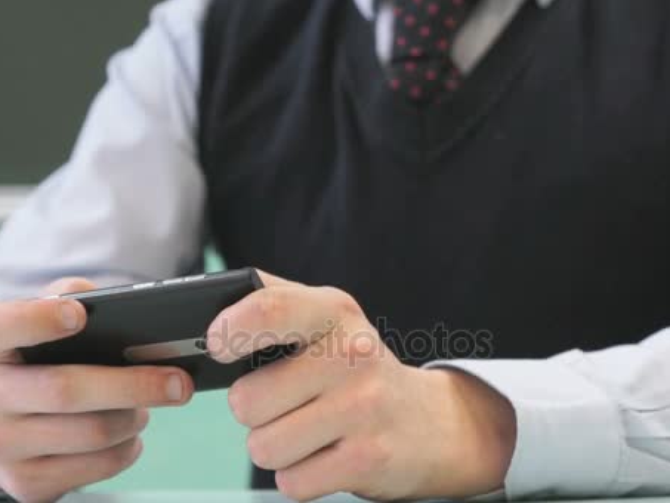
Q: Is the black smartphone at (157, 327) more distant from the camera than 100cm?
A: no
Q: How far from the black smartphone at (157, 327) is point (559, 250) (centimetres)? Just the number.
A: 35
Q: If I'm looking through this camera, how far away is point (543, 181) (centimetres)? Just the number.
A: 85
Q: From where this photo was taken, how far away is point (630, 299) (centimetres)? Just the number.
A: 86
